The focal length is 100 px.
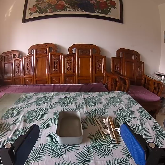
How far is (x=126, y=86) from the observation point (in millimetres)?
1200

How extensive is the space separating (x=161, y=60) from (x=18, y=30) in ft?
9.740

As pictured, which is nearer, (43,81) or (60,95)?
(60,95)

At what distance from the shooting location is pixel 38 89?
1.317 meters

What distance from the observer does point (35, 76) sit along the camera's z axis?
153.0cm

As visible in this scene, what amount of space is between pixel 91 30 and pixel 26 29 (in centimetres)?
112.2

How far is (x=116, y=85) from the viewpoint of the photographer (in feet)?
3.849

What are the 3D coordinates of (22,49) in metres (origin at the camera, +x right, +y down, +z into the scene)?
(-1.047, -0.618, 1.495)

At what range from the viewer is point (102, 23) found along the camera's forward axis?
4.937 ft

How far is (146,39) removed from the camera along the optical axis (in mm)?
1613

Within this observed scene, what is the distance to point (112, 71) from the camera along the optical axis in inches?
64.15

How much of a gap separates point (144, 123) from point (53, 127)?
1.849ft

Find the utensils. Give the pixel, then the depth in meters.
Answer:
(107, 128), 0.495 meters

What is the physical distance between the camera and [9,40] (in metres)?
1.408

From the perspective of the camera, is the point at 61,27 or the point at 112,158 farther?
the point at 61,27

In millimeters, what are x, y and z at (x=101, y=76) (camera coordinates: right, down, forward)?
(301, -97, 1628)

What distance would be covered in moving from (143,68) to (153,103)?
2.552ft

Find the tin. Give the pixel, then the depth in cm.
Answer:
[69, 126], 50.1 cm
